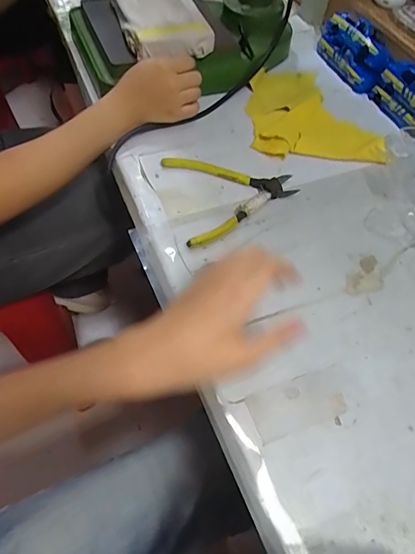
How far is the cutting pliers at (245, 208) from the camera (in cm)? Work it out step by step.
Edge pixels: (161, 160), (298, 191)
True size across the view ≈ 15.3 cm
Apparent size = √((298 - 161)² + (191 - 160)²) = 140 px
Focal length ≈ 420 px
Depth = focal length · true size / apparent size = 420 · 15.3 / 140 = 45.9 cm
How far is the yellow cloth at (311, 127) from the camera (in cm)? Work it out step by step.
Edge pixels: (253, 130), (384, 138)
True size across the view ≈ 17.4 cm
Apparent size = √((384 - 253)² + (138 - 130)²) = 131 px
Depth = focal length · true size / apparent size = 420 · 17.4 / 131 = 55.8 cm
